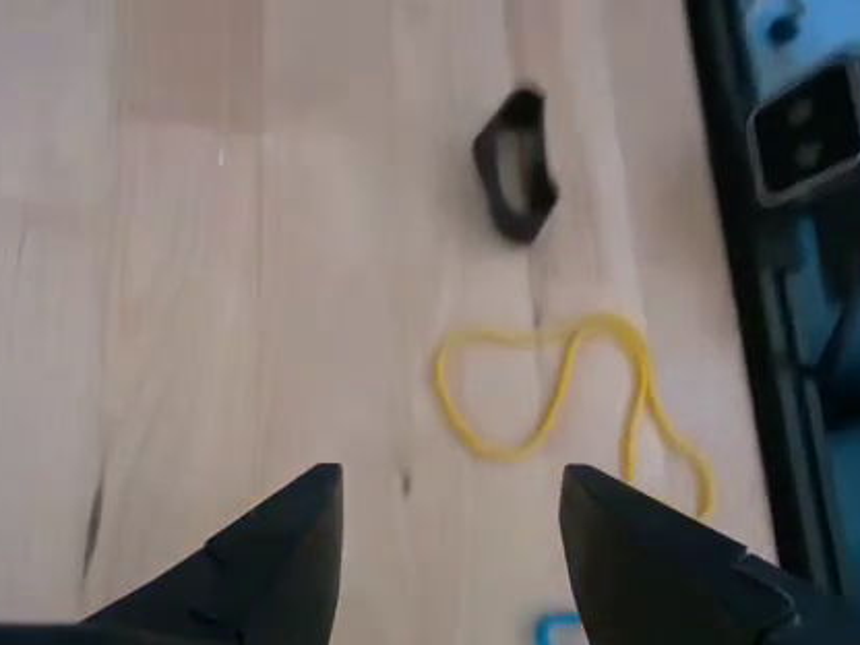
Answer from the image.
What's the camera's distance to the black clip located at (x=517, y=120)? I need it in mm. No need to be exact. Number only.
236
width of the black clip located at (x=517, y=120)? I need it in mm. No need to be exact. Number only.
23
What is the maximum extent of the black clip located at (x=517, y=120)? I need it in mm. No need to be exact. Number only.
49
